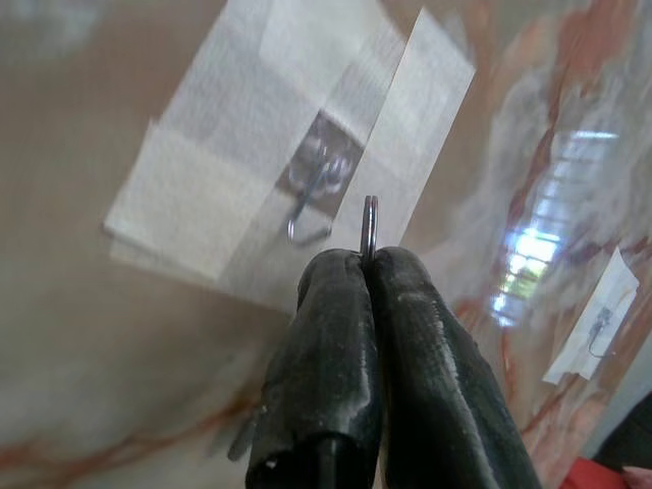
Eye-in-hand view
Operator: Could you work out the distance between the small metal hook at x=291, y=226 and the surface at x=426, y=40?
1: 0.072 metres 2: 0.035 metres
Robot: 1: 0.072 metres
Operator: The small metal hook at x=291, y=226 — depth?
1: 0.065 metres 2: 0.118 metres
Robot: 2: 0.118 metres
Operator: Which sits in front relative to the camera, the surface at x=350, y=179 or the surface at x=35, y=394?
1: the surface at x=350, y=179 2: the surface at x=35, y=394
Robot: 2: the surface at x=35, y=394
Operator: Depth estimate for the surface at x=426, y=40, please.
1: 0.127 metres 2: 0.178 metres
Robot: 1: 0.127 metres
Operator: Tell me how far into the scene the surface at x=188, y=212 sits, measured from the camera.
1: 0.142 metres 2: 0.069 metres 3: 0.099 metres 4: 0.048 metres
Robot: 3: 0.099 metres
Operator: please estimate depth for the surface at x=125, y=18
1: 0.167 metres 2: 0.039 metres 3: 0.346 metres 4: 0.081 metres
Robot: 4: 0.081 metres
